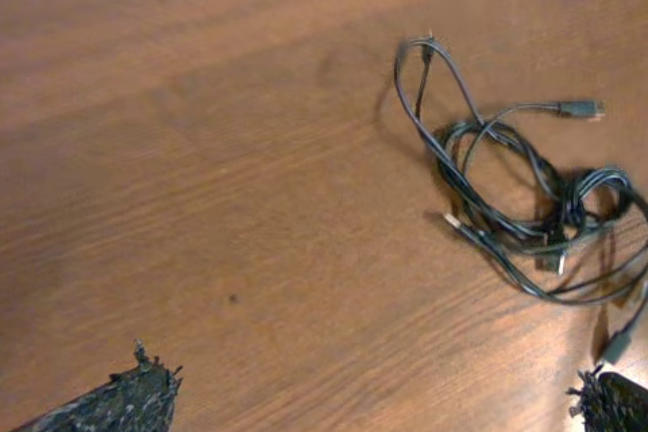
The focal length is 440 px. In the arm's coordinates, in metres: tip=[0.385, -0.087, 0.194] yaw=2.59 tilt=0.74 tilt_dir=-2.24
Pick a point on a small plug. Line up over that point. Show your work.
Small plug: at (585, 108)
Where the gripper would land: (353, 372)
Offset right in the picture ≈ 0.184 m
Offset up in the picture ≈ 0.211 m
Picture right, in the arm's axes = (cos(yaw), sin(yaw)) = (cos(2.59), sin(2.59)) = (-0.852, 0.524)
Picture up, in the arm's axes = (-sin(yaw), cos(yaw)) = (-0.524, -0.852)
Move = offset right × picture right + offset up × picture up = 0.184 × (-0.852, 0.524) + 0.211 × (-0.524, -0.852) = (-0.267, -0.083) m
Goal = tip + move = (0.385, -0.087) + (-0.267, -0.083) = (0.118, -0.170) m
Length of the move = √((-0.267)² + (-0.083)²) = 0.280 m
Lined up before moving (within 0.02 m)? 0.280 ≥ 0.02, so no
